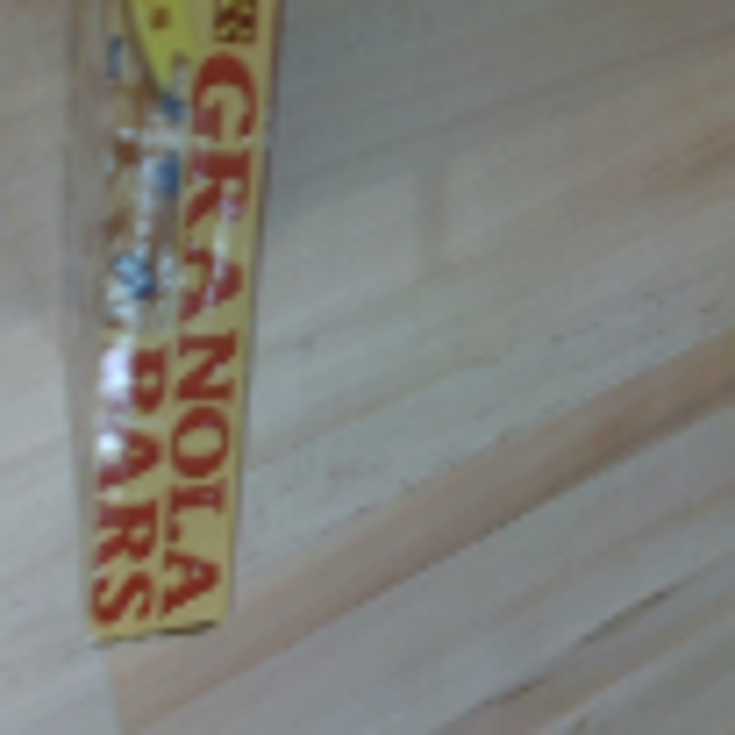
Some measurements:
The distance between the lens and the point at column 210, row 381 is 0.217 metres.
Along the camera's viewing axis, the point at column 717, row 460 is 0.473 metres out.
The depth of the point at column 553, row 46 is 0.364 metres.
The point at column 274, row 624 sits 0.396 metres from the camera.
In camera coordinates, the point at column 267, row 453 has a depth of 0.369 metres.
